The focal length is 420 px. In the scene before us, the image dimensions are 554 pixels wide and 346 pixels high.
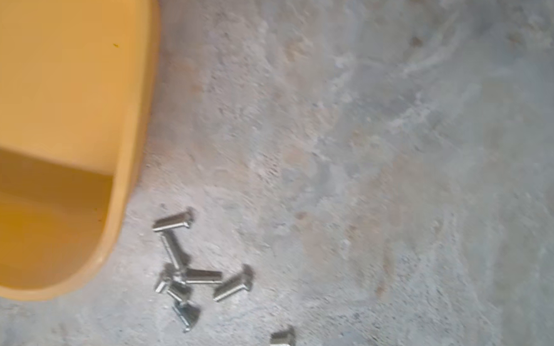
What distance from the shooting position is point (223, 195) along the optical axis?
0.230m

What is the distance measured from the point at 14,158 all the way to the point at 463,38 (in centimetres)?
24.0

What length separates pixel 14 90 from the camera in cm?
20.9

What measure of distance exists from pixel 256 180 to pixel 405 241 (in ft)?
0.266

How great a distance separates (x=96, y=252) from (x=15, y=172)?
10.1cm

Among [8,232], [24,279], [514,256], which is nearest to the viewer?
[24,279]

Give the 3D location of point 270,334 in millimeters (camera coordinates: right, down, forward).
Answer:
(-7, 86, 250)

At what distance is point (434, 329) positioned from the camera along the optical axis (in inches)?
9.84

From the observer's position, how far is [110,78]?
0.690 feet

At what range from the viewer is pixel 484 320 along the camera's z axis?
0.817ft

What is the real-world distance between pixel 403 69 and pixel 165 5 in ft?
0.393

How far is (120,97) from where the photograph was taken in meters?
0.213

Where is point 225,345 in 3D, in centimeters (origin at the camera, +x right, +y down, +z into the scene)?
(-3.3, 9.5, 25.1)

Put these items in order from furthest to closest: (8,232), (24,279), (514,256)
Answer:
(514,256), (8,232), (24,279)

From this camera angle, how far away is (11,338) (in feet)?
0.819

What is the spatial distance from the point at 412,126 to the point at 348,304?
0.094m

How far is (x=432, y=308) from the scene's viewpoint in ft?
0.811

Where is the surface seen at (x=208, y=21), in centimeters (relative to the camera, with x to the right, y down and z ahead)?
(-3.6, -7.1, 20.8)

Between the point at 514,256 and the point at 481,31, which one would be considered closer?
the point at 481,31

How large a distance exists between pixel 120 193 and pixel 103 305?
0.386ft

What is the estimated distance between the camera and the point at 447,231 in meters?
0.237

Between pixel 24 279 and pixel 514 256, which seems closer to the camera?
pixel 24 279
